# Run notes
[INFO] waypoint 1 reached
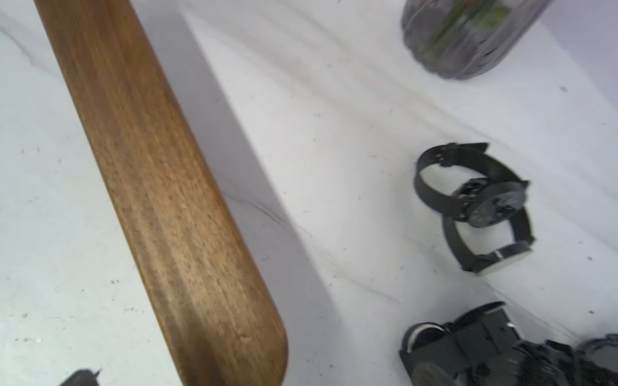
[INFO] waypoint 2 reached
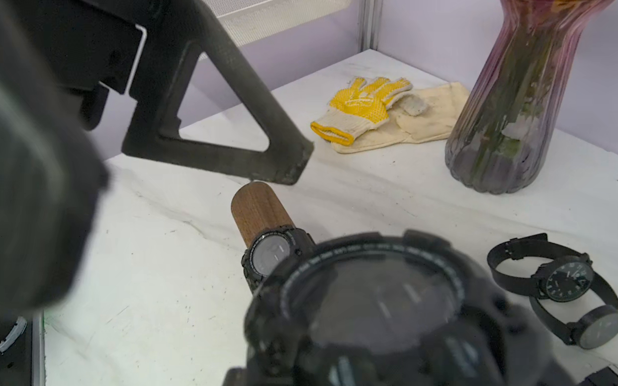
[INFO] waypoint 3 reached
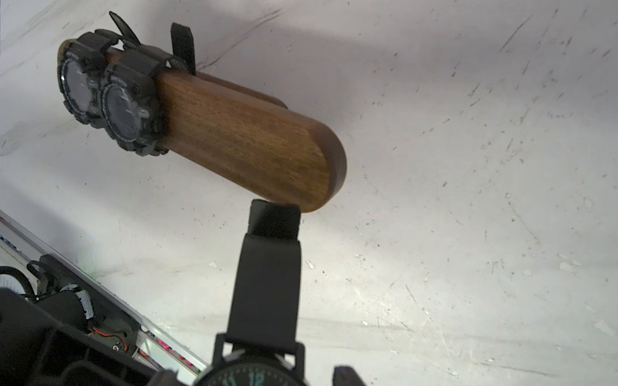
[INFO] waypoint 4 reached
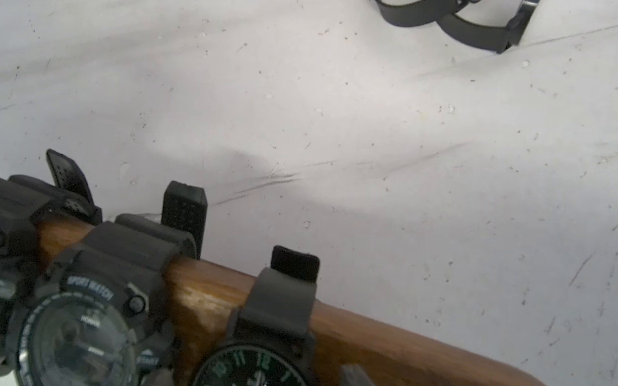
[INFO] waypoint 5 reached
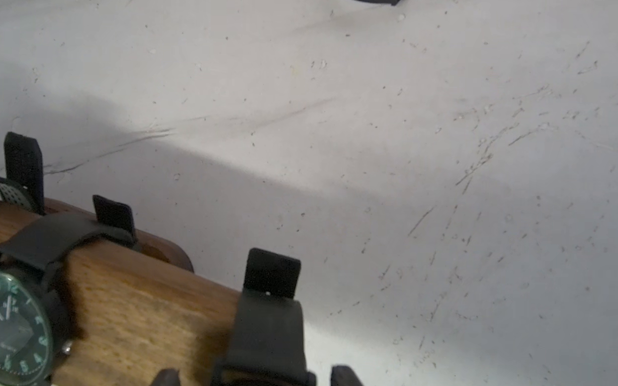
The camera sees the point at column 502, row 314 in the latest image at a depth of 19.2 centimetres.
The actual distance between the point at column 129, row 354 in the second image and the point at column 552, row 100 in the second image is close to 49.2 centimetres.
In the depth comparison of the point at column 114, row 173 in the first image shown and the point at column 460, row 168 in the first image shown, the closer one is the point at column 114, row 173 in the first image shown.
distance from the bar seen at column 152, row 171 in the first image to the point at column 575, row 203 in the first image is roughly 37.1 centimetres
